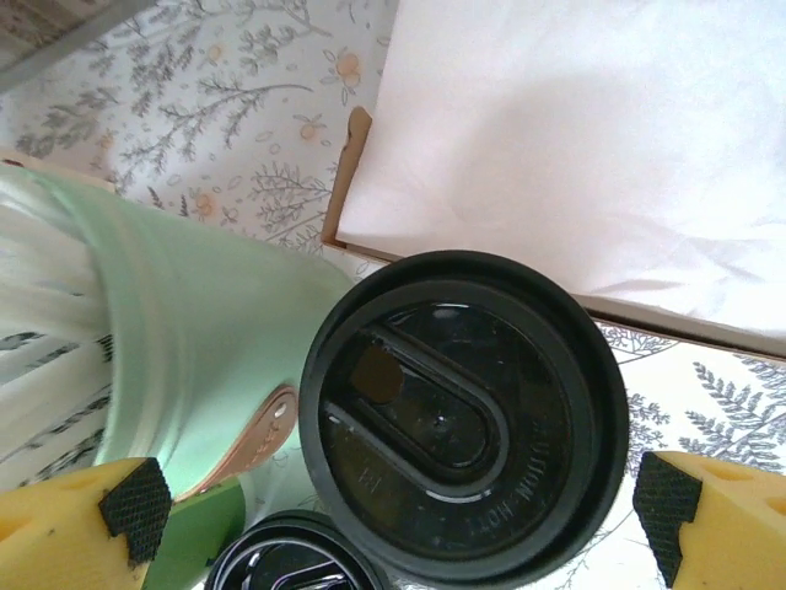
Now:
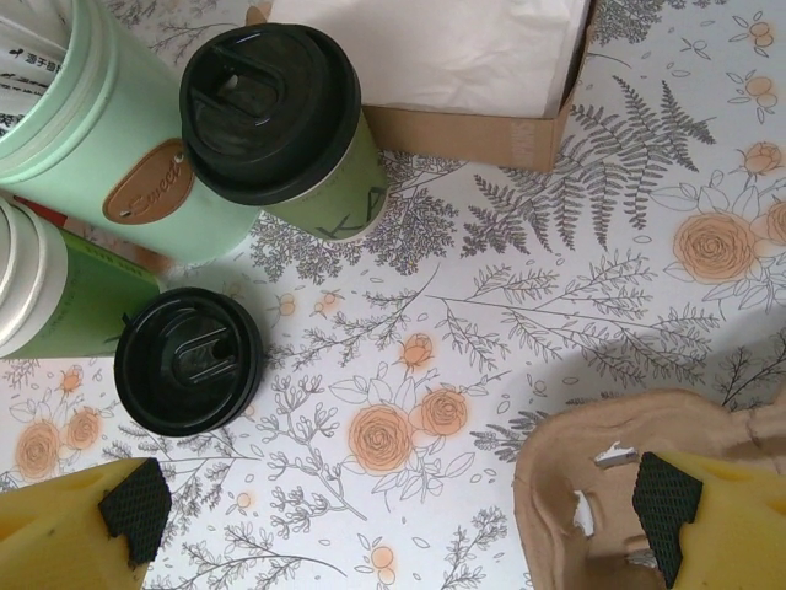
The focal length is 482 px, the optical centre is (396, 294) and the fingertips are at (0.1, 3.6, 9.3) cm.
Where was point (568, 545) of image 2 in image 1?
out of view
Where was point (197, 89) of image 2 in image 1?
[334, 403]
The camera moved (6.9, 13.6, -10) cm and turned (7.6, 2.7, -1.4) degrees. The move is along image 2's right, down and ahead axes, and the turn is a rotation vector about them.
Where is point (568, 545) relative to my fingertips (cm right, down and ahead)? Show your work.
Same point in image 1: out of view, so can't triangulate
Estimated depth ~ 21.9 cm
Right of the camera = (x - centre x) * depth / focal length = (568 - 396) * 21.9 / 482 = 7.8 cm
Down from the camera = (y - centre y) * depth / focal length = (545 - 294) * 21.9 / 482 = 11.4 cm
From the fingertips = (right, down, depth) - fingertips = (7.8, 11.4, 21.9) - (0.1, 3.6, 9.3) = (7.7, 7.8, 12.6) cm
Would closing now pinch that exact spot? no
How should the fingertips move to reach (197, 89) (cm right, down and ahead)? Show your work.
Same point in image 1: (334, 403)
Lens distortion: small
Without the rotation = (334, 403) rotated by (-7.6, -2.7, 1.4) degrees = (304, 472)
Shift in y = 472 - 89 = 383 px
Pixels from centre = 472 - 294 = 178 px
Depth = (focal length * move down - pixels from centre * move ahead) / shift = (482 * 13.6 - 178 * (-10)) / 383 = (6555.2 - (-1780)) / 383 = 8335.2 / 383 = 21.8 cm
Right of the camera ~ -9.1 cm
Down from the camera ~ -9.4 cm
From the fingertips = (right, down, depth) - fingertips = (-9.1, -9.4, 21.8) - (0.1, 3.6, 9.3) = (-9.2, -13.0, 12.5) cm
Would closing now pinch that exact spot? no
